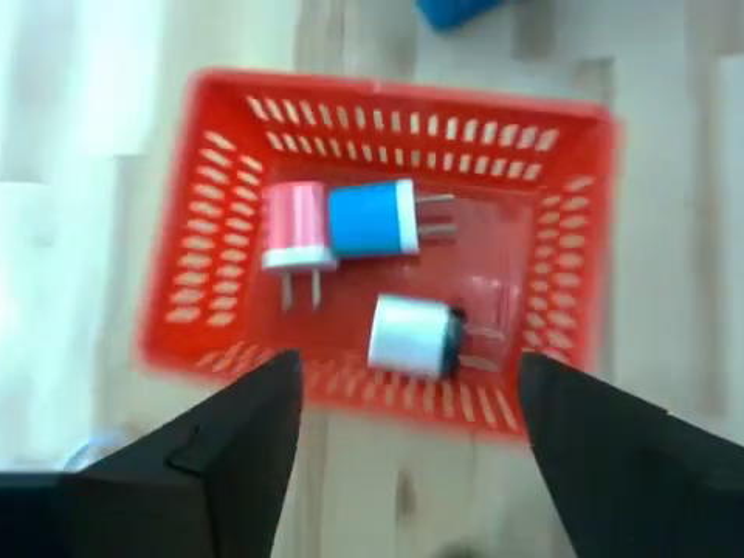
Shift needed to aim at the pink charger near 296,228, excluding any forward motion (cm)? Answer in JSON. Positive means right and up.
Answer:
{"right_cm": -3.8, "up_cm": 0.7}
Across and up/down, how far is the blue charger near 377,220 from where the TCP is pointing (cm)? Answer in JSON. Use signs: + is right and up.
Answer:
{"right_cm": -0.6, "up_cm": 1.1}
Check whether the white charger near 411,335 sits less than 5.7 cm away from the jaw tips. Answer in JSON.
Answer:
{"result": false}
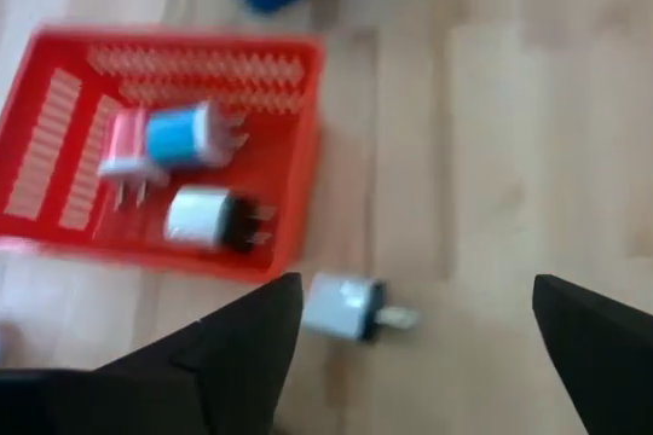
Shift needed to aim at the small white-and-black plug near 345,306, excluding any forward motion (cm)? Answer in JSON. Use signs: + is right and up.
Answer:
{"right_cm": -2.8, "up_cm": -4.5}
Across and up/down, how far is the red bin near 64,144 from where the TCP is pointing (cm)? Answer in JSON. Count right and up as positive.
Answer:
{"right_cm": -19.2, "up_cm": 2.1}
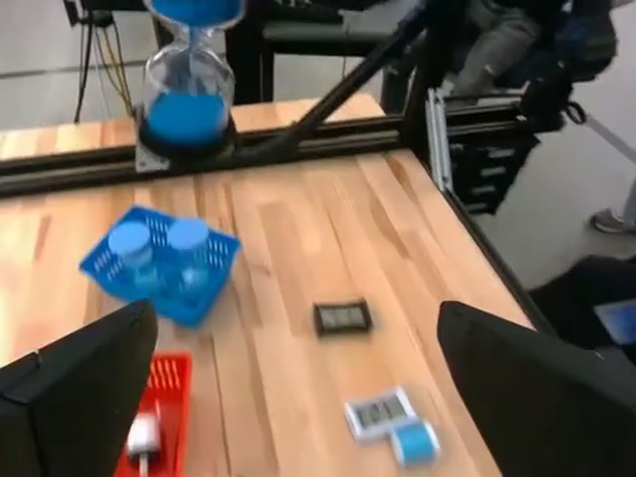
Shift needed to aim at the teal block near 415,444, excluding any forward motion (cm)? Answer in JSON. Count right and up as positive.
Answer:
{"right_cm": 15.1, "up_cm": -29.3}
